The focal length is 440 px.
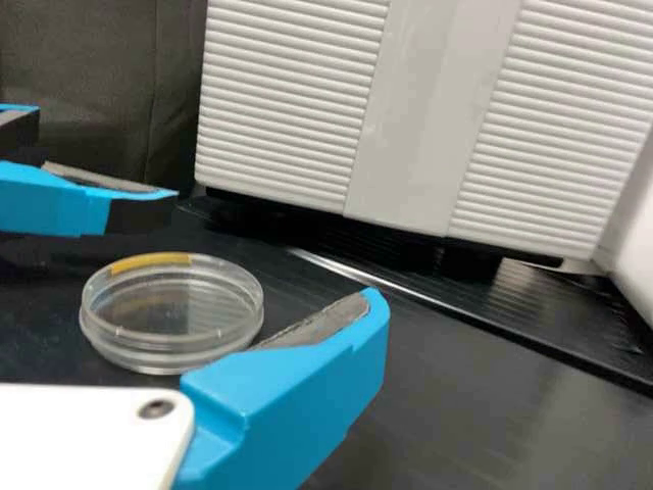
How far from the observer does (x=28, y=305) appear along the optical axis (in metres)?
0.254

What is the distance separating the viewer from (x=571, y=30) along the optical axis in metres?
0.309

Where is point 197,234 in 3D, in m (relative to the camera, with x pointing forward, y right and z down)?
(0.375, -0.105, -0.010)

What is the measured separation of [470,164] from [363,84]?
0.103 metres

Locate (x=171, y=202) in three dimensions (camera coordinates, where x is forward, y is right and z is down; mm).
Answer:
(305, -103, -30)

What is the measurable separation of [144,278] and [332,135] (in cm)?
17.3

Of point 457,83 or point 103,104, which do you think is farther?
point 103,104

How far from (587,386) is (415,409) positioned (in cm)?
12.3

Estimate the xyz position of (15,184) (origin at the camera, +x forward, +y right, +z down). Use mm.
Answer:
(240, -164, -33)

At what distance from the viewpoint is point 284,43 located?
1.062 feet

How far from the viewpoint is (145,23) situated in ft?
1.907

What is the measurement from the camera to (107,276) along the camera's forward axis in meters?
0.257

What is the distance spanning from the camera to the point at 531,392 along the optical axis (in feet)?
0.868

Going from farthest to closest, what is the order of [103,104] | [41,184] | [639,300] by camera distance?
[103,104] → [639,300] → [41,184]

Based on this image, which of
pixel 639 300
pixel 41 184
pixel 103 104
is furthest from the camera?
pixel 103 104

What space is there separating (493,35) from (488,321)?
0.663 feet

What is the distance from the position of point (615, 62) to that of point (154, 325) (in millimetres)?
352

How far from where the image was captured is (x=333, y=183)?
36.1 centimetres

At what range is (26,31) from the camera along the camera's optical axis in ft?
1.715

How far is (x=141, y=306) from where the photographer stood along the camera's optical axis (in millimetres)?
256

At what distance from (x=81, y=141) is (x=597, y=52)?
1.936ft

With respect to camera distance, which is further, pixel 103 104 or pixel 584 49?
pixel 103 104
